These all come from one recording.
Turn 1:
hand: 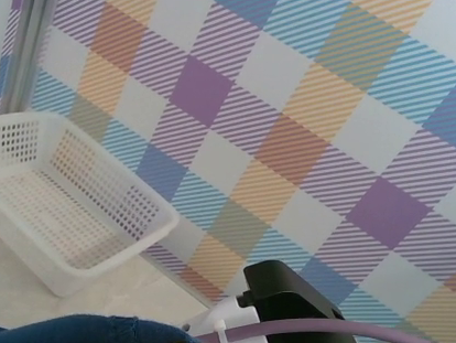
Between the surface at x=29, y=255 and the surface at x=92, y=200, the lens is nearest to the surface at x=29, y=255.
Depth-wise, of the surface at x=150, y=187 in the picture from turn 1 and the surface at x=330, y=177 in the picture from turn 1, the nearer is the surface at x=330, y=177 in the picture from turn 1.
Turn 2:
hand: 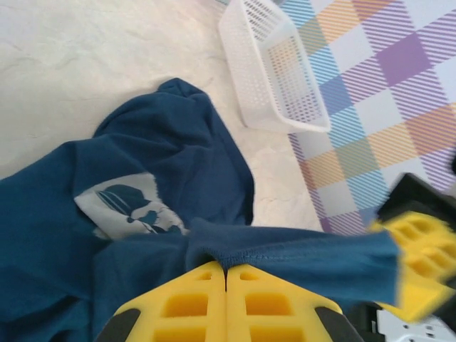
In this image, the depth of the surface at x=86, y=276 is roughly 27.3 centimeters.
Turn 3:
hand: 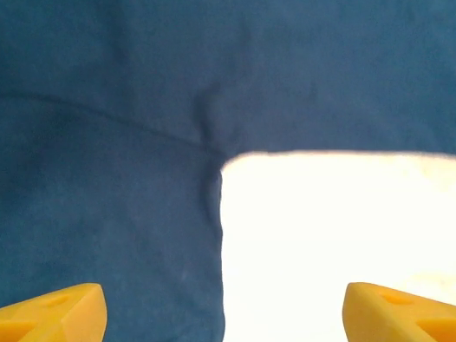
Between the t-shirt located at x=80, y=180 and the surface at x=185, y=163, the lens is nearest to the t-shirt located at x=80, y=180.
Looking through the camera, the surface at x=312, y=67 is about 23.0 centimeters away.
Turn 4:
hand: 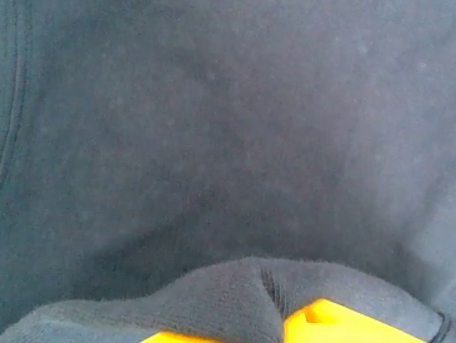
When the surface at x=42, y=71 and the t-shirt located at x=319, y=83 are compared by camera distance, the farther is the t-shirt located at x=319, y=83.
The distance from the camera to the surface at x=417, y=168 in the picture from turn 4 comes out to 22.0 centimeters.
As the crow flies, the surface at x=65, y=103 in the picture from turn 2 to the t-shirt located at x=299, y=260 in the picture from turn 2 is 36.0 centimeters.
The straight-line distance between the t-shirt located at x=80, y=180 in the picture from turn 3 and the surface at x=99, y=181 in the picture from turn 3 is 0.9 centimeters.
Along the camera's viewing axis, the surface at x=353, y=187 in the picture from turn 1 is 68.5 centimeters out.
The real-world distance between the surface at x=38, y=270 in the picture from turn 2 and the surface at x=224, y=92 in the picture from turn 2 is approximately 47.8 centimeters.
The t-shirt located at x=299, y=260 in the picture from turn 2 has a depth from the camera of 9.7 centimeters.
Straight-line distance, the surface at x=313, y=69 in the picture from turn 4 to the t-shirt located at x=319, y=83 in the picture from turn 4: 0.6 centimeters.
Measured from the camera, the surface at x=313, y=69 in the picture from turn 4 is 19.5 centimeters away.
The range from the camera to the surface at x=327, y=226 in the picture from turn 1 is 71.7 centimeters.
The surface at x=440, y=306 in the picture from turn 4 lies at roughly 24.0 centimeters from the camera.
